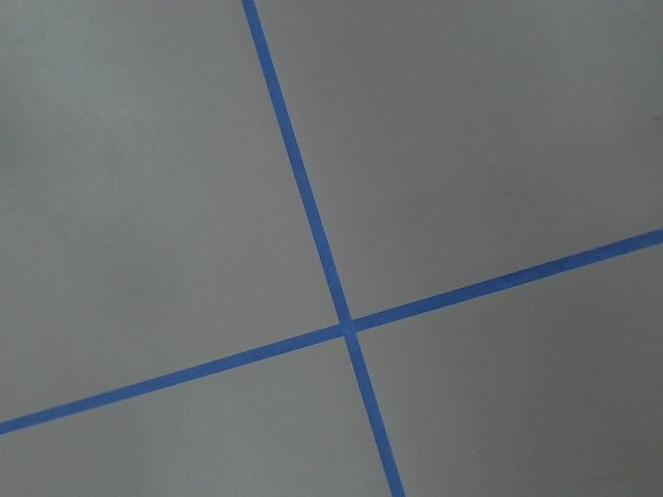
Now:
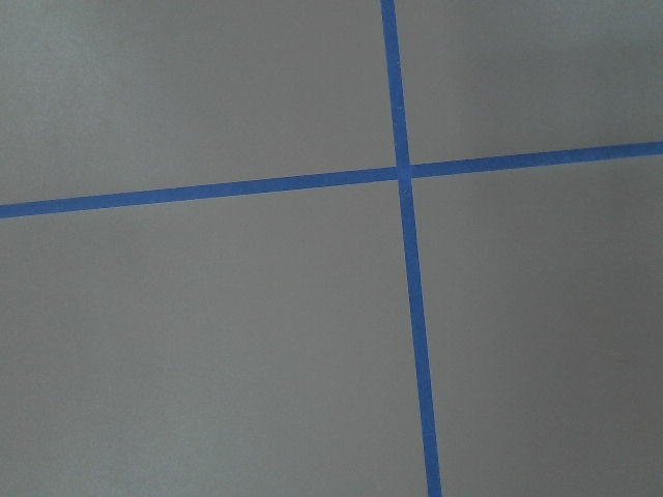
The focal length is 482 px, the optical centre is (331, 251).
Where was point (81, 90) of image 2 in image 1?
[60, 308]
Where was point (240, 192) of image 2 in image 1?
[207, 372]
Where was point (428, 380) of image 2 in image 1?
out of view
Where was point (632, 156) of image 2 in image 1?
[568, 270]
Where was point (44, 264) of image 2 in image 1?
[59, 464]
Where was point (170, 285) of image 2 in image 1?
[164, 466]
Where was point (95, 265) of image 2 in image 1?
[100, 458]
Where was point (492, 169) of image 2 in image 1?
[430, 309]
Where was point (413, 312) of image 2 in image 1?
[385, 459]
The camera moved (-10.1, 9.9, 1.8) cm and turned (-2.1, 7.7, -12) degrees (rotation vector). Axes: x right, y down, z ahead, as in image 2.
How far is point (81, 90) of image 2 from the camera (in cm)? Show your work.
Same point in image 1: (60, 308)
Lens distortion: small
With the camera's turn undone = (60, 308) rotated by (2.1, -7.7, 12) degrees = (-37, 225)
Shift in y = 225 - 90 = 135 px
Pixels from centre = 225 - 251 = -26 px
Depth = (focal length * move down - pixels from centre * move ahead) / shift = (482 * 9.9 - (-26) * 1.8) / 135 = (4771.8 - (-46.8)) / 135 = 4818.6 / 135 = 35.7 cm
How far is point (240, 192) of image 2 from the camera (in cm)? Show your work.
Same point in image 1: (207, 372)
Lens distortion: small
With the camera's turn undone = (207, 372) rotated by (2.1, -7.7, 12) degrees = (115, 322)
Shift in y = 322 - 192 = 130 px
Pixels from centre = 322 - 251 = 71 px
Depth = (focal length * move down - pixels from centre * move ahead) / shift = (482 * 9.9 - 71 * 1.8) / 130 = (4771.8 - 127.8) / 130 = 4644 / 130 = 35.7 cm
